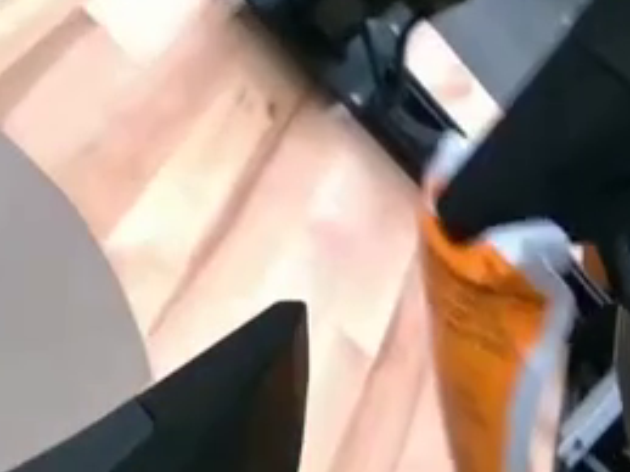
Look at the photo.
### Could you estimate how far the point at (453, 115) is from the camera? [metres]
Maybe 0.693 m.

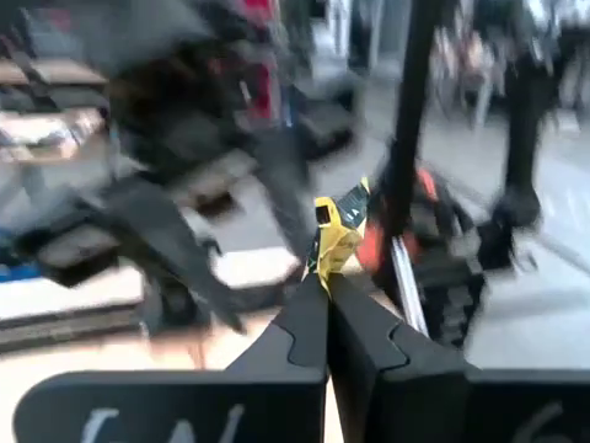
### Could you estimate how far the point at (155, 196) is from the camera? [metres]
Maybe 0.174 m.

